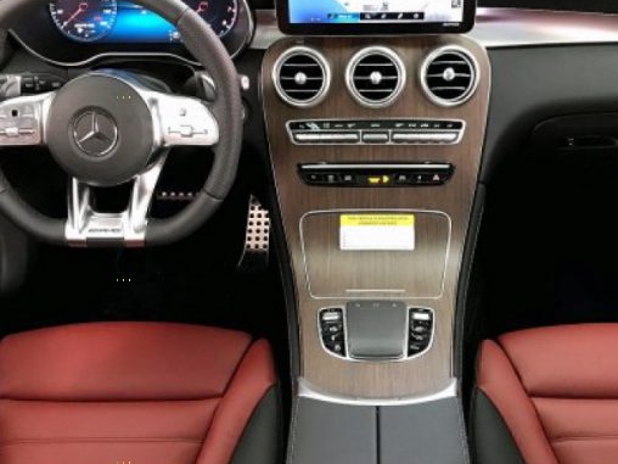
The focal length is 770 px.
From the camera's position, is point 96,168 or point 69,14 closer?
point 96,168

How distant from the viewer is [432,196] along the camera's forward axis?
1523mm

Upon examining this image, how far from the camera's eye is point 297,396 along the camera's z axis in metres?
1.41

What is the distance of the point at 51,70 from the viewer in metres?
1.57

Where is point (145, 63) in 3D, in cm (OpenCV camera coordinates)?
(-32, -33, 155)

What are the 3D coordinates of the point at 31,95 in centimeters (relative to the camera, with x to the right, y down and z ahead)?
(-49, -24, 138)

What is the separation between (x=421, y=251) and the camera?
5.00 ft

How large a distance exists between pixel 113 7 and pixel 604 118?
1.03 metres

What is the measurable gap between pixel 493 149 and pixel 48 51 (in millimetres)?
907

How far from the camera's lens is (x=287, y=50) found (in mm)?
1475

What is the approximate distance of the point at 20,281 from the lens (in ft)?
6.23

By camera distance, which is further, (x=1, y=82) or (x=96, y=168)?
(x=1, y=82)

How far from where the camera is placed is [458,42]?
1449mm

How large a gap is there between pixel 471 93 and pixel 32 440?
1025 mm

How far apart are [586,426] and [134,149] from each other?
92 centimetres

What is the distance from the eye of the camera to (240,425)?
137 cm

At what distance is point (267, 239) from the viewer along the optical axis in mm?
2038

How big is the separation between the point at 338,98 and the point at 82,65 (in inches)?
20.4

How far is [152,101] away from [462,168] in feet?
2.01

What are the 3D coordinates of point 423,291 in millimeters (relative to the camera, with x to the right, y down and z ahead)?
(226, 117, 1497)
